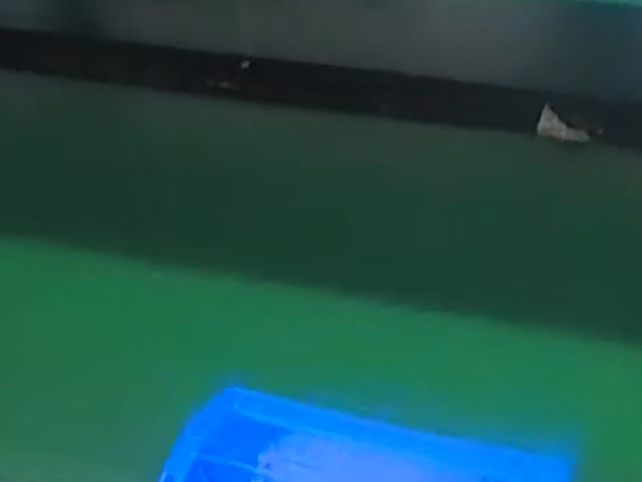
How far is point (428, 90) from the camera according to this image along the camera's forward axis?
1.817 feet

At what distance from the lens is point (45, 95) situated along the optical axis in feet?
2.801

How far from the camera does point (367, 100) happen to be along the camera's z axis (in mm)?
562

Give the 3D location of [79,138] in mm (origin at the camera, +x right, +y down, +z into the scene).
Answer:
(-244, -107, 878)

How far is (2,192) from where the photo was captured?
81.9 centimetres

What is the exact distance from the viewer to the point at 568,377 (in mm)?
390

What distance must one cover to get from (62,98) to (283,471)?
626 mm

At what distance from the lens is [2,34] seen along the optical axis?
64.0 cm

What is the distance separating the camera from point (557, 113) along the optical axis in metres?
0.513

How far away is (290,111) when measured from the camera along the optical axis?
0.572m

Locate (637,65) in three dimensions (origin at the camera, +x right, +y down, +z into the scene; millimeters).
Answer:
(310, -172, 770)

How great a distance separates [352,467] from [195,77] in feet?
1.112

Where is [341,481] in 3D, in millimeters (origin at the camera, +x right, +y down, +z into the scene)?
(9, 93, 332)

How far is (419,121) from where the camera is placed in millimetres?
555

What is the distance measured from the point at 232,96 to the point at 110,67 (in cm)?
9.5

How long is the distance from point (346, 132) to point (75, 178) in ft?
1.301

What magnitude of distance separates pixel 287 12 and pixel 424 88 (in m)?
0.256

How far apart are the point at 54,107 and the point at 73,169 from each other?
0.065 metres
